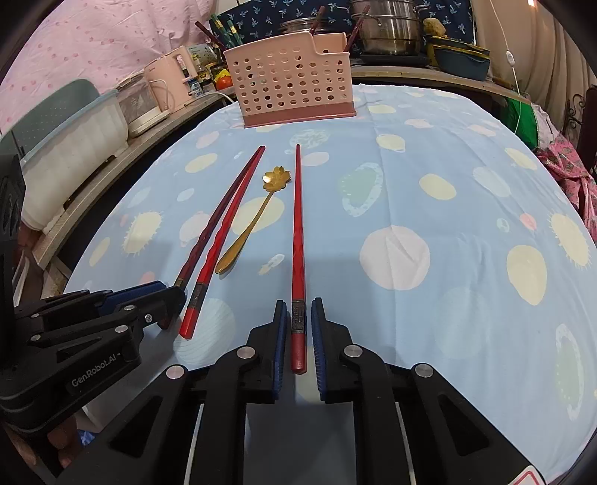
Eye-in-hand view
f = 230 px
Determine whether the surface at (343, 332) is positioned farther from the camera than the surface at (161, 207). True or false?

false

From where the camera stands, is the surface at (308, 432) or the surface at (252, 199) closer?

surface at (308, 432)

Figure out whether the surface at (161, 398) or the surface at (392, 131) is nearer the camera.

surface at (161, 398)

